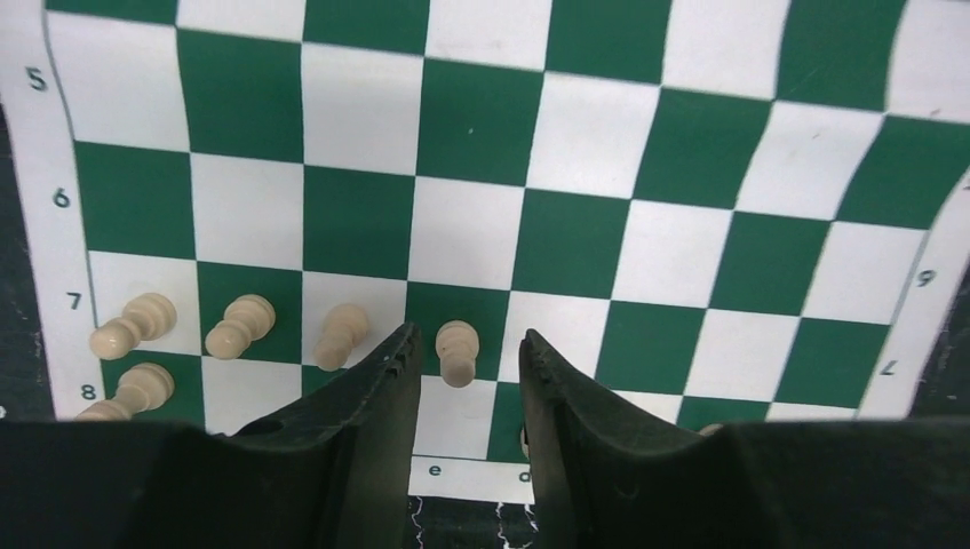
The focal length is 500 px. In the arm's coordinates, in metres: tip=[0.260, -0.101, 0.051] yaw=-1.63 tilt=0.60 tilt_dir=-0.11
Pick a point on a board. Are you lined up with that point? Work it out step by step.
Board: at (651, 180)
Where the gripper would land if lowered straight down: (466, 304)
Offset right in the picture ~ 0.062 m
Offset up in the picture ~ 0.045 m
Picture right, in the arm's axes = (cos(yaw), sin(yaw)) = (cos(-1.63), sin(-1.63)) = (-0.059, -0.998)
Picture up, in the arm's axes = (-sin(yaw), cos(yaw)) = (0.998, -0.059)
Move = offset right * picture right + offset up * picture up = 0.062 * (-0.059, -0.998) + 0.045 * (0.998, -0.059) = (0.041, -0.065) m
New position = tip + move = (0.260, -0.101) + (0.041, -0.065) = (0.301, -0.166) m
Length of the move = sqrt(0.041**2 + (-0.065)**2) = 0.077 m
Lined up (within 0.02 m)? 0.077 >= 0.02, so no
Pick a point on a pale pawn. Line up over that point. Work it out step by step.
Pale pawn: at (146, 320)
Where the gripper would land if lowered straight down: (466, 304)
Offset right in the picture ~ -0.109 m
Offset up in the picture ~ -0.001 m
Picture right, in the arm's axes = (cos(yaw), sin(yaw)) = (cos(-1.63), sin(-1.63)) = (-0.059, -0.998)
Picture up, in the arm's axes = (-sin(yaw), cos(yaw)) = (0.998, -0.059)
Move = offset right * picture right + offset up * picture up = -0.109 * (-0.059, -0.998) + (-0.001) * (0.998, -0.059) = (0.005, 0.109) m
New position = tip + move = (0.260, -0.101) + (0.005, 0.109) = (0.265, 0.008) m
Length of the move = sqrt(0.005**2 + 0.109**2) = 0.109 m
Already lined up (within 0.02 m)? 0.109 >= 0.02, so no
